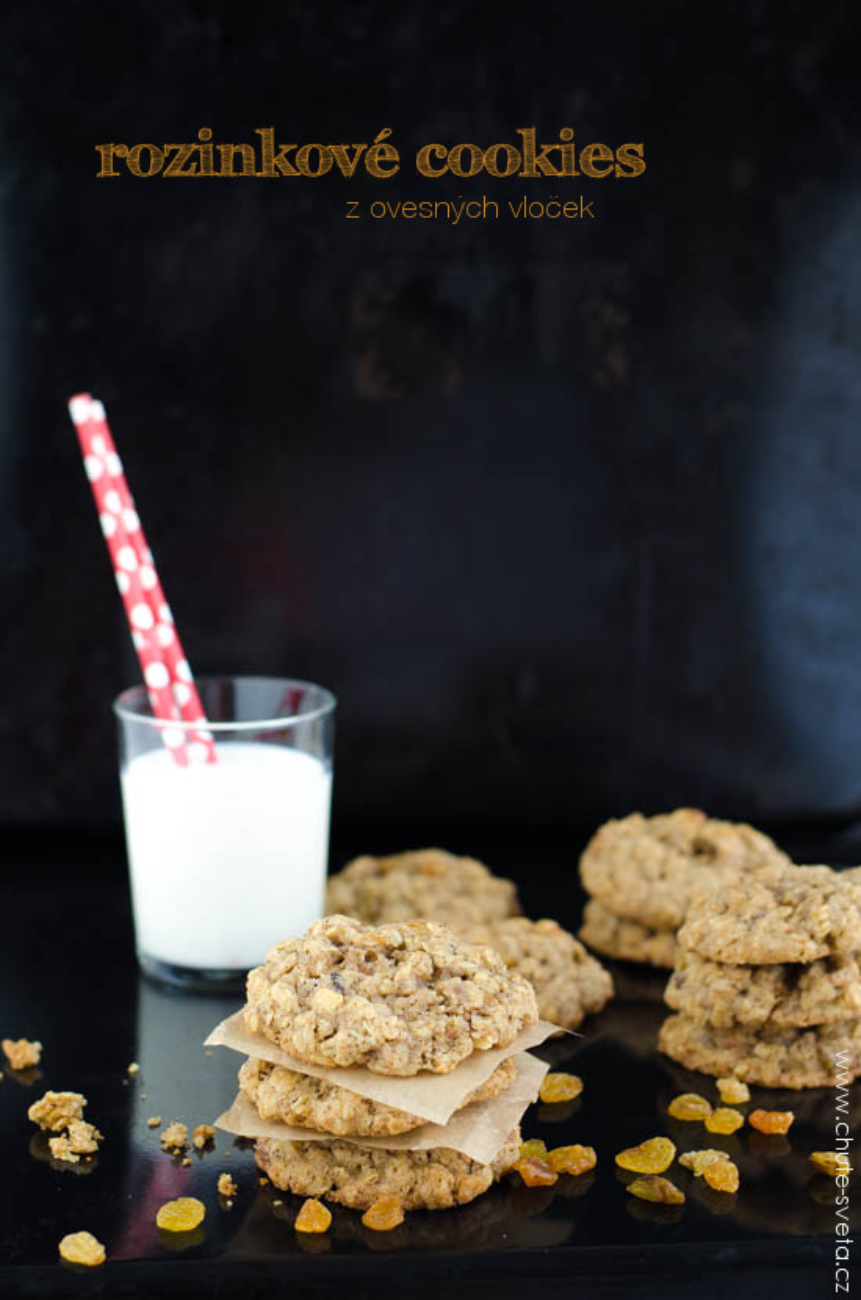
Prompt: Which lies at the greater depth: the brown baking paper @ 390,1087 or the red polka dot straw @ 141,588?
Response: the red polka dot straw

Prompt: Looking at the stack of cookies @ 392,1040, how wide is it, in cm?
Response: approximately 8 cm

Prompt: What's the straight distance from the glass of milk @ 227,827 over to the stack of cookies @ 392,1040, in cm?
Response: approximately 17 cm

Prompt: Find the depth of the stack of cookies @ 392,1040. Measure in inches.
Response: approximately 28 in

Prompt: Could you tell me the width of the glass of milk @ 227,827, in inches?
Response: approximately 3 in

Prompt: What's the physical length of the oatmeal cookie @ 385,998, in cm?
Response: approximately 8 cm

